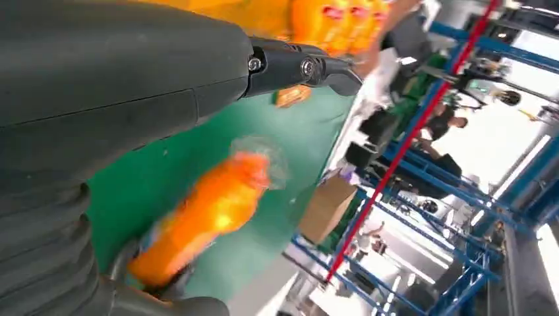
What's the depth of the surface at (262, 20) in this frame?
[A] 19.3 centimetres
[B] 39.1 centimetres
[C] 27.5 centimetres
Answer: [B]
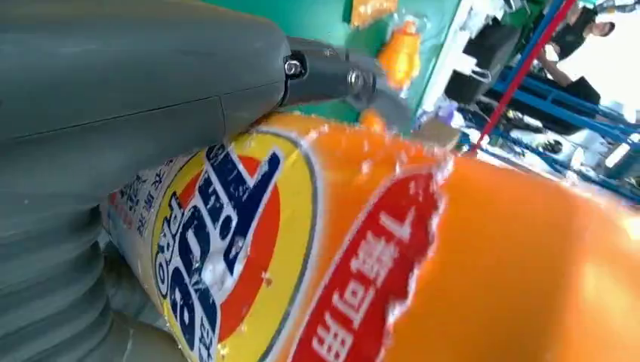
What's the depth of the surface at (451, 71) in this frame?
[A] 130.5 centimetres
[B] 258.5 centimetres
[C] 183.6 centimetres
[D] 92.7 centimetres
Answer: [D]
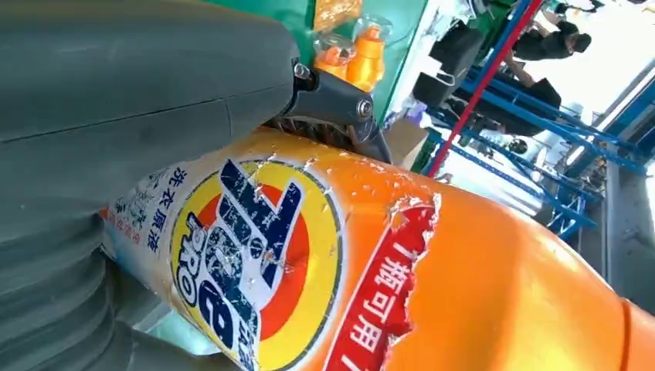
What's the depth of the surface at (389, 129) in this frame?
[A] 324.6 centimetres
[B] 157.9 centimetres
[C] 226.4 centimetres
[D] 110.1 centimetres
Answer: [D]
